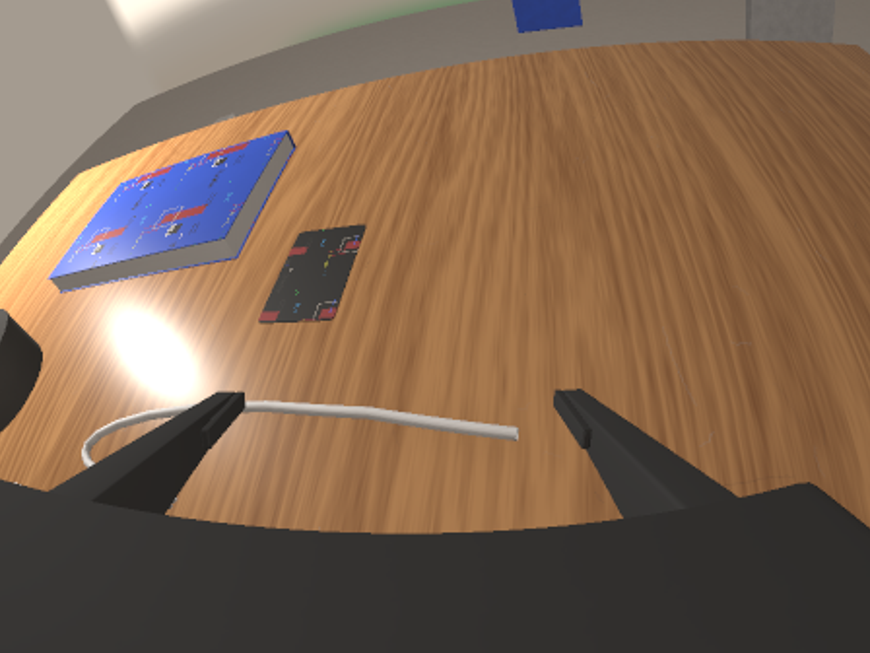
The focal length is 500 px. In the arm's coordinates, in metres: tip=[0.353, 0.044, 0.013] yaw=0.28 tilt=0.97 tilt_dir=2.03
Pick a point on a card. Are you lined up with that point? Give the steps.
Card: at (313, 276)
Spot straight below the gripper: (449, 493)
Offset right in the image ≈ -0.082 m
Offset up in the image ≈ 0.150 m
Image right, in the arm's axes = (cos(yaw), sin(yaw)) = (cos(0.28), sin(0.28)) = (0.961, 0.276)
Image up, in the arm's axes = (-sin(yaw), cos(yaw)) = (-0.276, 0.961)
Move = offset right * image right + offset up * image up = -0.082 * (0.961, 0.276) + 0.150 * (-0.276, 0.961) = (-0.120, 0.122) m
Target = tip + move = (0.353, 0.044) + (-0.120, 0.122) = (0.233, 0.166) m
Distance to move = sqrt((-0.120)^2 + 0.122^2) = 0.171 m
Lined up (within 0.02 m)? 0.171 >= 0.02, so no
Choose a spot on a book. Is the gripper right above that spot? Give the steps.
Book: at (177, 216)
Spot straight below the gripper: (449, 493)
Offset right in the image ≈ -0.221 m
Offset up in the image ≈ 0.245 m
Image right, in the arm's axes = (cos(yaw), sin(yaw)) = (cos(0.28), sin(0.28)) = (0.961, 0.276)
Image up, in the arm's axes = (-sin(yaw), cos(yaw)) = (-0.276, 0.961)
Move = offset right * image right + offset up * image up = -0.221 * (0.961, 0.276) + 0.245 * (-0.276, 0.961) = (-0.280, 0.174) m
Target = tip + move = (0.353, 0.044) + (-0.280, 0.174) = (0.073, 0.218) m
Distance to move = sqrt((-0.280)^2 + 0.174^2) = 0.330 m
Lined up (within 0.02 m)? 0.330 >= 0.02, so no
